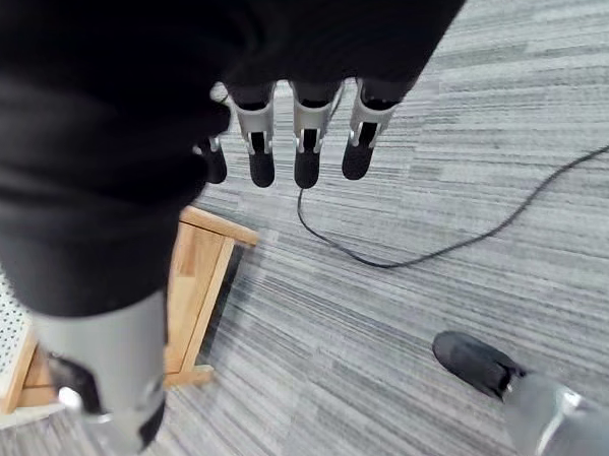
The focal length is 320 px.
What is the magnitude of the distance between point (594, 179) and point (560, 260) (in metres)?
0.14

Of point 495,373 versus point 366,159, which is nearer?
point 366,159

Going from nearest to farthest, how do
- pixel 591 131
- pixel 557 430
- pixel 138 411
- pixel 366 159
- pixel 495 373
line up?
pixel 138 411, pixel 366 159, pixel 557 430, pixel 495 373, pixel 591 131

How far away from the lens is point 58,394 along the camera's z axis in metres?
0.06

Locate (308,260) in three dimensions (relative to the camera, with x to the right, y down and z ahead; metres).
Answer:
(0.010, 0.077, 0.744)

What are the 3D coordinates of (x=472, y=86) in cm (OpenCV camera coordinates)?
(33.7, -28.3, 66.4)

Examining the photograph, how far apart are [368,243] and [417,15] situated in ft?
2.03

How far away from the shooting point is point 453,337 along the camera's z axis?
528 millimetres

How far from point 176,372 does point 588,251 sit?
32.45 inches

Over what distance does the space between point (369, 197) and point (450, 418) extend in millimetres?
441

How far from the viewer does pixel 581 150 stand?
1.783 ft

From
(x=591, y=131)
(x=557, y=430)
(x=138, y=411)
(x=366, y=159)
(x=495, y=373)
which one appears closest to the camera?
(x=138, y=411)

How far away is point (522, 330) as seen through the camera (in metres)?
0.50

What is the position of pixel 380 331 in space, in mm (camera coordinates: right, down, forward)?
(148, 202, 609)

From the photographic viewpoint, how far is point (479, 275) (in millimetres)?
553

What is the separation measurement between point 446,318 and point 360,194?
0.31 meters

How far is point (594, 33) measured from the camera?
0.59m

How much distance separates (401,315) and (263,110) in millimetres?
538

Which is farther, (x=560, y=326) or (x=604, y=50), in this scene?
(x=604, y=50)

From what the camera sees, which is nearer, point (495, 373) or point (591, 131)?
point (495, 373)

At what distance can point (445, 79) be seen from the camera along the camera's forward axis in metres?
0.70

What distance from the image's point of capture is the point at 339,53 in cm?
7.8

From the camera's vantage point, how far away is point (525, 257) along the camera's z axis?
1.739ft
